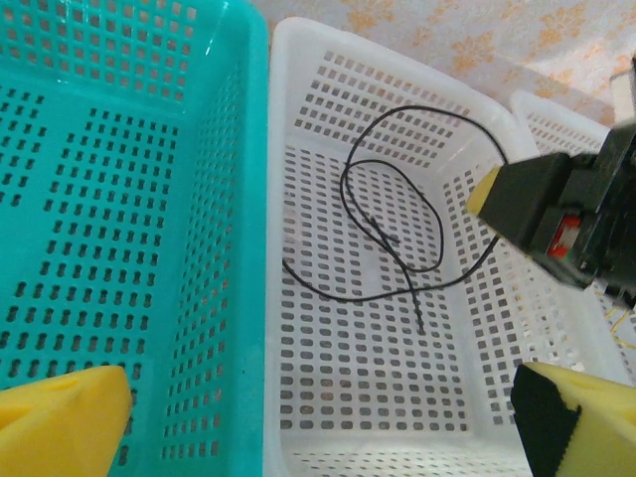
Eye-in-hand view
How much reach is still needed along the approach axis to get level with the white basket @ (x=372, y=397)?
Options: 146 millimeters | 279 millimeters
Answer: 146 millimeters
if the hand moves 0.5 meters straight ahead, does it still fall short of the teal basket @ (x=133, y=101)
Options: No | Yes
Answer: No
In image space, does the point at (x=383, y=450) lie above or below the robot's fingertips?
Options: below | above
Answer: below
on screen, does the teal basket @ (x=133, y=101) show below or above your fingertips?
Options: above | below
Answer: above
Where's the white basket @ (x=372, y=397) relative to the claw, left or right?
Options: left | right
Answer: right
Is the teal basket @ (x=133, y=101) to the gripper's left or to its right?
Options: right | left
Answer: left
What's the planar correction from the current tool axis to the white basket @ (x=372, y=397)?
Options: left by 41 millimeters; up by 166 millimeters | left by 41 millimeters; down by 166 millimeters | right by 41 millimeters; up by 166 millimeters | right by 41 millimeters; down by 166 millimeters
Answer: right by 41 millimeters; down by 166 millimeters
